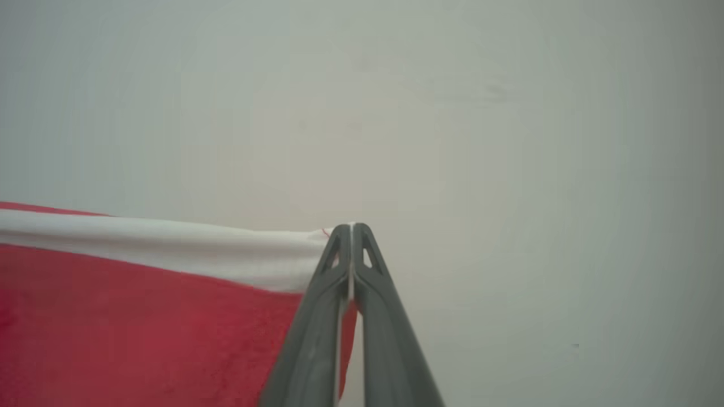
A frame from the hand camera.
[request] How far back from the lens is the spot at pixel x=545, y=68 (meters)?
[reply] 0.351m
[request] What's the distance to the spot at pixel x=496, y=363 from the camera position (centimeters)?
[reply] 37.9cm
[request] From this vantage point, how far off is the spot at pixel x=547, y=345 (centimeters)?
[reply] 35.9cm
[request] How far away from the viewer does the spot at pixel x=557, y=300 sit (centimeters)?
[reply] 35.8cm
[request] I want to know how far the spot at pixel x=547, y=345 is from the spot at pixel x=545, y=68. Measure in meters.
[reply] 0.367m
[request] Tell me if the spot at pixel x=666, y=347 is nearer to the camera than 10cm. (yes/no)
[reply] no
